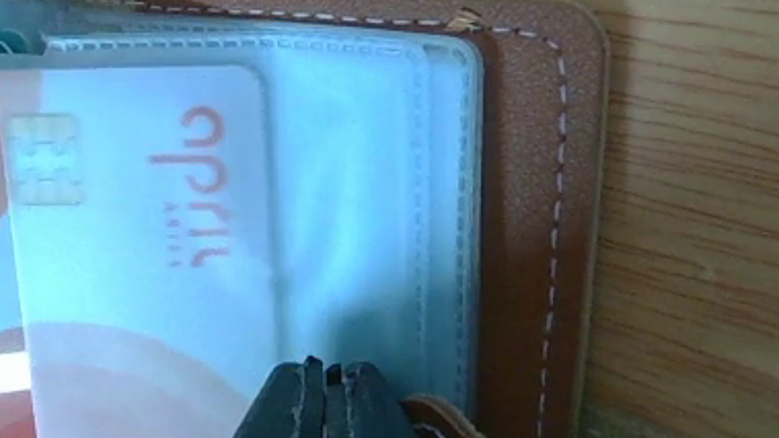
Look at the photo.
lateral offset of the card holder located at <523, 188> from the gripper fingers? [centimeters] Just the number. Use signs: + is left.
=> -2.0
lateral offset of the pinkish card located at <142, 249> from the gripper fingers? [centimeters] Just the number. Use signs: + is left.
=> 2.1
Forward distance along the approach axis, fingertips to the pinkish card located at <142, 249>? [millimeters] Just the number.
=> 7
